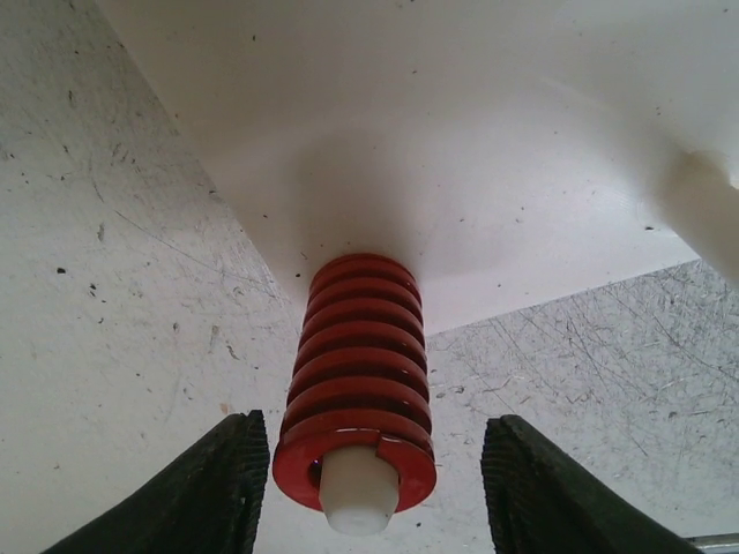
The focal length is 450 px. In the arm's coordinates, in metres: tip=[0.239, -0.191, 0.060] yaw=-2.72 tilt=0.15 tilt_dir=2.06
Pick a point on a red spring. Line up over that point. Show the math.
Red spring: at (360, 386)
Where the gripper would land: (380, 440)
Offset right in the picture ≈ -0.004 m
Offset up in the picture ≈ 0.021 m
Picture right, in the arm's axes = (cos(yaw), sin(yaw)) = (cos(-2.72), sin(-2.72)) = (-0.912, -0.409)
Picture up, in the arm's axes = (-sin(yaw), cos(yaw)) = (0.409, -0.912)
Move = offset right × picture right + offset up × picture up = -0.004 × (-0.912, -0.409) + 0.021 × (0.409, -0.912) = (0.012, -0.018) m
Goal = tip + move = (0.239, -0.191) + (0.012, -0.018) = (0.251, -0.209) m
Length of the move = √(0.012² + (-0.018)²) = 0.022 m
Lined up before moving (within 0.02 m)? 0.022 ≥ 0.02, so no
